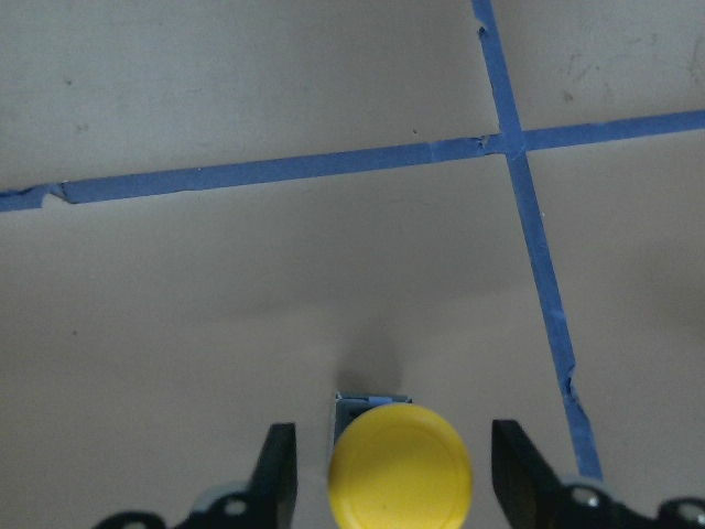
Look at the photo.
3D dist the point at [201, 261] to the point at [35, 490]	10.5 centimetres
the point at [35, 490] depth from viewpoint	19.0 centimetres
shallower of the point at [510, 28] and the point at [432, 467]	the point at [432, 467]
